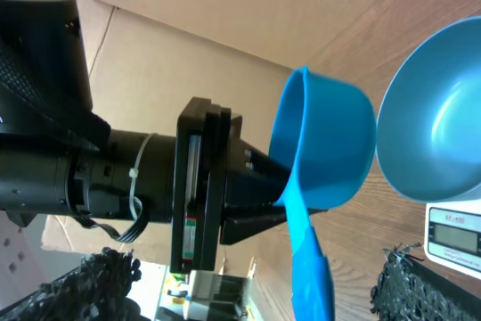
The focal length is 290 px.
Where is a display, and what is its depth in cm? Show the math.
Pixel: (458, 237)
Edge pixels: (435, 232), (476, 243)
Size in the image = sqrt((476 - 435)^2 + (243 - 232)^2) = 42 px
Physical size: about 4.3 cm
Distance from the camera = focal length * physical size / size in the image = 290 * 4.3 / 42 = 29.7 cm
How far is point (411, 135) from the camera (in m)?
0.338
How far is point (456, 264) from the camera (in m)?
0.297
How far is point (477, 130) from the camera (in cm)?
28.9
